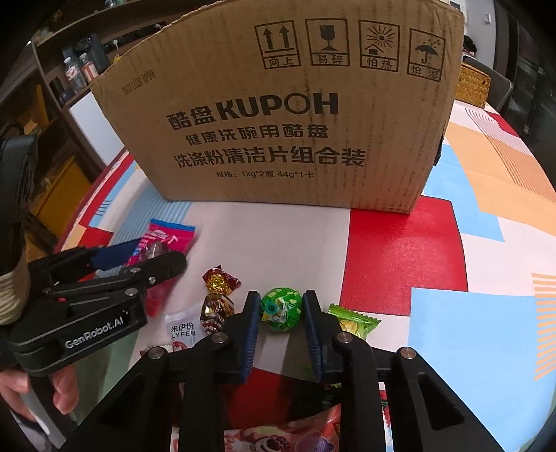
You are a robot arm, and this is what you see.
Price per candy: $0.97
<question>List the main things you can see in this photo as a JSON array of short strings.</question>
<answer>["cardboard box", "black gripper fingers", "green foil-wrapped candy", "brown and gold wrapped candy", "pink and red wrapped candy", "yellow and green wrapped candy", "colorful patterned tabletop", "hand", "shelves"]</answer>
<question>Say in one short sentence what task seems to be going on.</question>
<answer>A gripper seems to be picking up wrapped candies from a table, perhaps to put them in the cardboard box.</answer>
<question>From the camera, how far is the spot at pixel <327, 412>? Roughly is fine.</question>
<answer>8 cm</answer>
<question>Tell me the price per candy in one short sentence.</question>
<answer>The price per candy is $0.97.</answer>
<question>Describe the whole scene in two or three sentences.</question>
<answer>A black gripper reaches over a colorful patterned table scattered with wrapped candies, with a shiny green one between its fingertips. A large brown cardboard box with printed lettering stands behind the candies. Part of a hand shows at the left edge, and there are shelves in the background.</answer>
